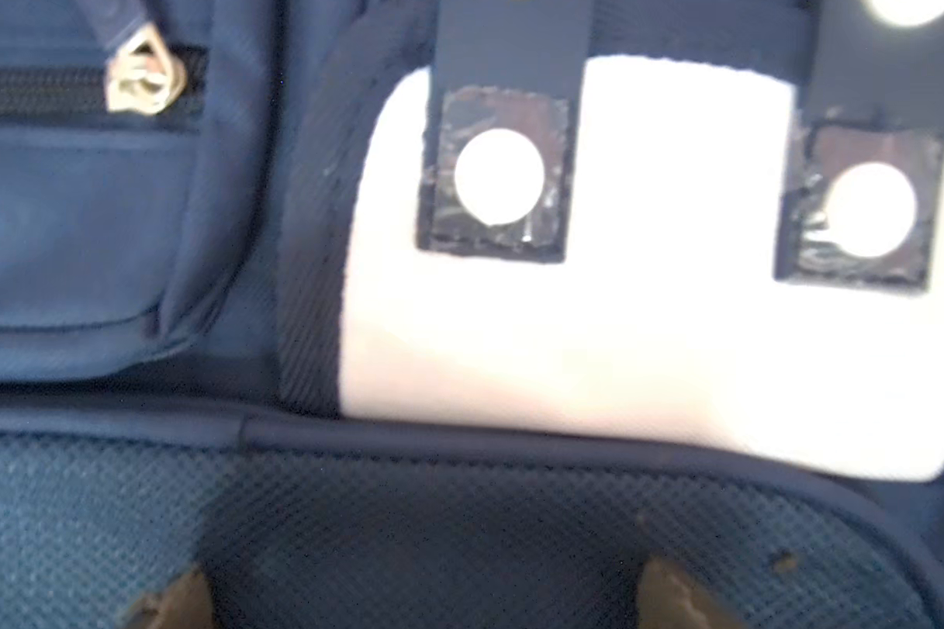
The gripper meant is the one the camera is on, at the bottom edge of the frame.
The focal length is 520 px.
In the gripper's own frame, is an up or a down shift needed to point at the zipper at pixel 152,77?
up

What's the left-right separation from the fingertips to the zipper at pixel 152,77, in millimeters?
45 millimeters left

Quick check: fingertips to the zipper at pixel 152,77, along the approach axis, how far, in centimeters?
3.4 centimeters

